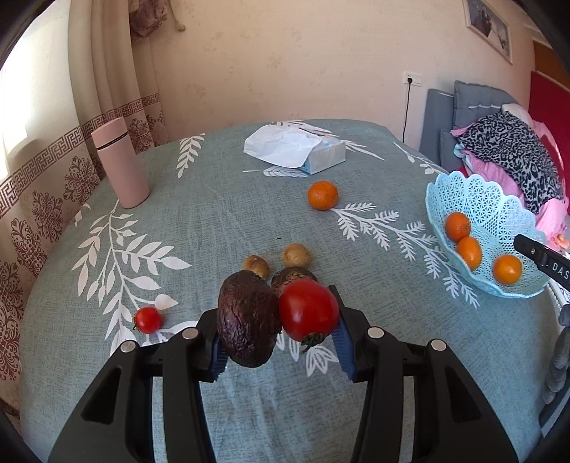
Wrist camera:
Turning the image 90 degrees counterclockwise, in which half would the pink cylinder at (127, 177) land, top or bottom? Bottom.
If the only one of the pink cylinder at (127, 177) and the red tomato at (147, 317) left unmoved is the one nearest the lens, is the pink cylinder at (127, 177) left unmoved? No.
To switch this shot from landscape to portrait, suppose you rotate it a quarter turn to the left, counterclockwise. Would the red tomato at (147, 317) then sit below or above the orange at (321, 195)? Below.
A crop window starts centred on the image; to move it farther from the red tomato at (147, 317), should it slide left or right? Right.
